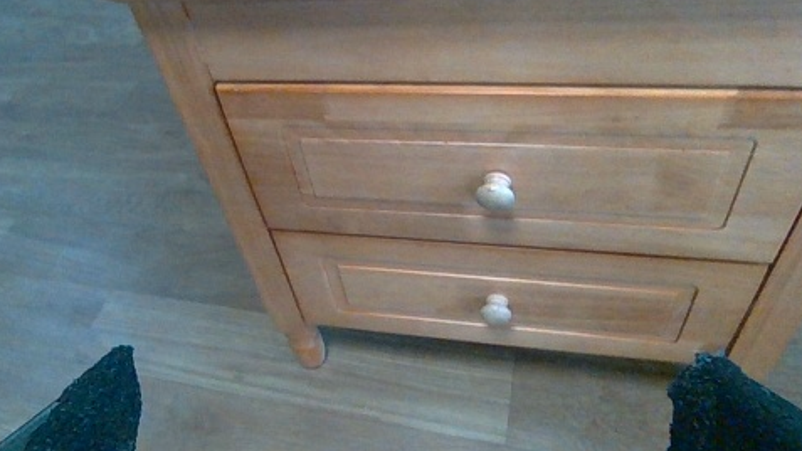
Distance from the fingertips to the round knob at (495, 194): 346 millimetres.
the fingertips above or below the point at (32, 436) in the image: Above.
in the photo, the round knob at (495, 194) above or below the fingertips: Above.
